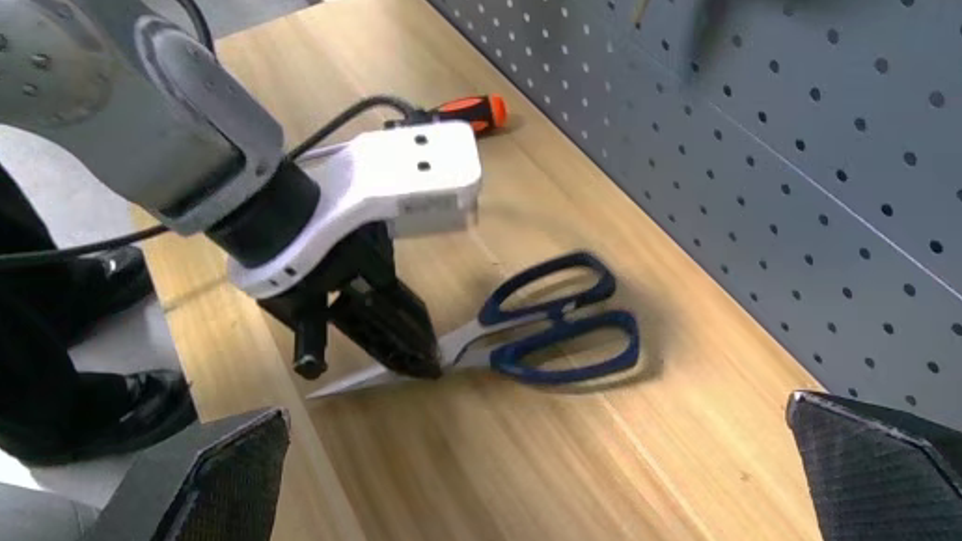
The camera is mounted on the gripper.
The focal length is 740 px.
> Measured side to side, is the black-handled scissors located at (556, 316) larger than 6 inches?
no
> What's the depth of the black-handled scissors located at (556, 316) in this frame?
That's 16.2 inches.
